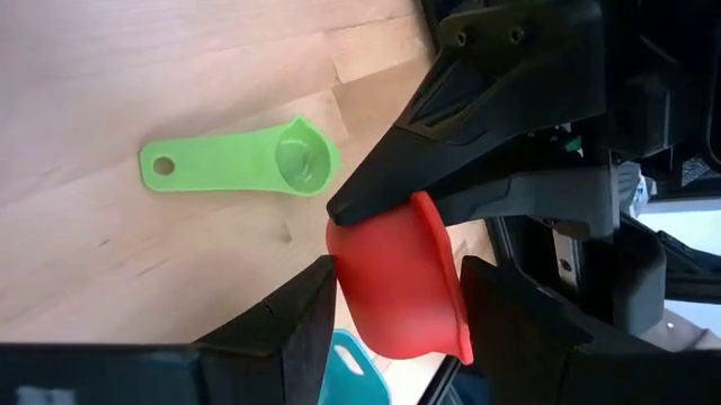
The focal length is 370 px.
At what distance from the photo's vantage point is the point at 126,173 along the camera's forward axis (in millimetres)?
197

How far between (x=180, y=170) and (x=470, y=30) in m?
0.17

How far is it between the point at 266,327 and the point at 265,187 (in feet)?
0.60

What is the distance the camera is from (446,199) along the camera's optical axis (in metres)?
0.11

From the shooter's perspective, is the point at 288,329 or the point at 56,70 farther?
the point at 56,70

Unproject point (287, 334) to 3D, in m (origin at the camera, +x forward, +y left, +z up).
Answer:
(0.062, 0.013, -0.022)

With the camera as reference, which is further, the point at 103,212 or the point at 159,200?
the point at 159,200

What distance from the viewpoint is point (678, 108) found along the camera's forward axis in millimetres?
99

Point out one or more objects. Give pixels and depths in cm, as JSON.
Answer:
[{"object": "bowl", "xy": [393, 286], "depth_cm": 10.5}, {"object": "green cup", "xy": [243, 167], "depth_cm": 22.9}]

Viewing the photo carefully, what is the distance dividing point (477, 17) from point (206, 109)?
182 millimetres

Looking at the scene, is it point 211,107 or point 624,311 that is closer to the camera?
point 624,311

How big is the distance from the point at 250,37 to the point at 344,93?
9.5 centimetres

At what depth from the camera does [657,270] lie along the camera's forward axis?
0.433 ft

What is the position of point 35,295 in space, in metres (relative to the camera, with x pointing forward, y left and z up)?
(0.167, 0.152, -0.041)

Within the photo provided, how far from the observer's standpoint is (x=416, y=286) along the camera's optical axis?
4.04 inches

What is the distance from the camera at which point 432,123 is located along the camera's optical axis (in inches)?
4.49

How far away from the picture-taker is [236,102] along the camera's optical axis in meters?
0.25

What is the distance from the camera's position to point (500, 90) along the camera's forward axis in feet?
0.32
